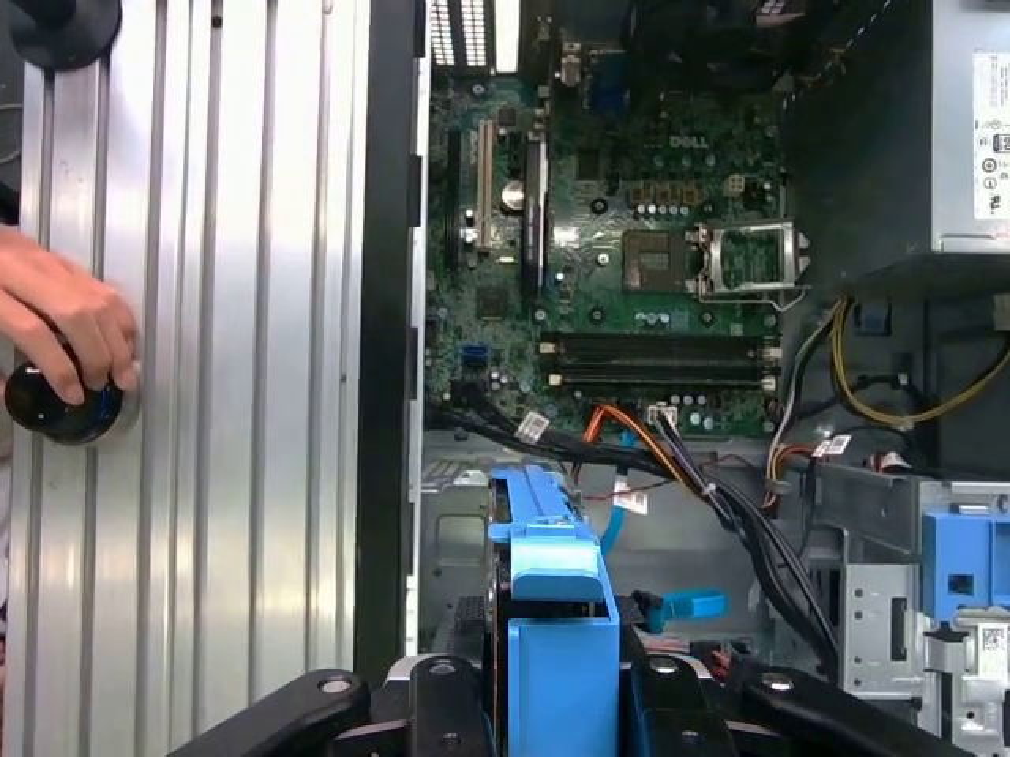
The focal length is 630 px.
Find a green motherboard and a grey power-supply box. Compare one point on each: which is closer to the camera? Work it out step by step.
Green motherboard: at (647, 174), depth ≈ 42.6 cm
Grey power-supply box: at (895, 126), depth ≈ 31.3 cm
Comparison: 31.3 < 42.6
Closer: grey power-supply box
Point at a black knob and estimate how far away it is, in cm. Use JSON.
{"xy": [37, 409], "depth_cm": 39.0}
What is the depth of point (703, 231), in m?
0.421
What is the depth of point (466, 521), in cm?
43.6
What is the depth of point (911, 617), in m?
0.277
